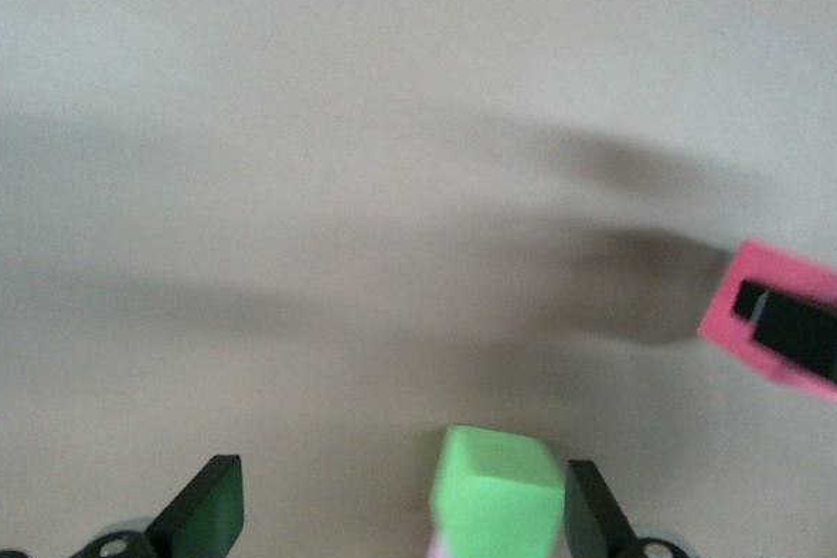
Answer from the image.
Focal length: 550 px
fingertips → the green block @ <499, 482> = 15 cm
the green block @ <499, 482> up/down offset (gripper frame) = down by 6 cm
